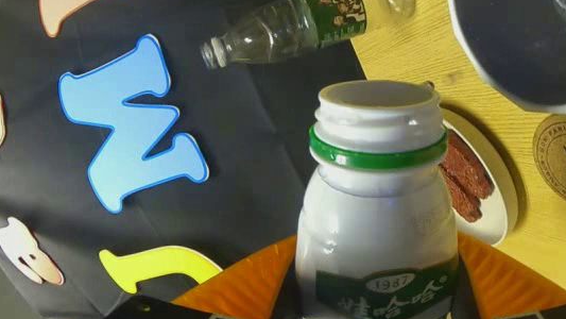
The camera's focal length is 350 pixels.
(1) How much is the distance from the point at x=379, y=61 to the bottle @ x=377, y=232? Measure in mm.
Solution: Approximately 411 mm.
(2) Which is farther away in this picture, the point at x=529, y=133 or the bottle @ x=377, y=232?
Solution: The point at x=529, y=133.
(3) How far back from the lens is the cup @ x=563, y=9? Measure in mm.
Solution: Approximately 105 mm.
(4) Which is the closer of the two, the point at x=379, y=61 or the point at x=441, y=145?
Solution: The point at x=441, y=145.
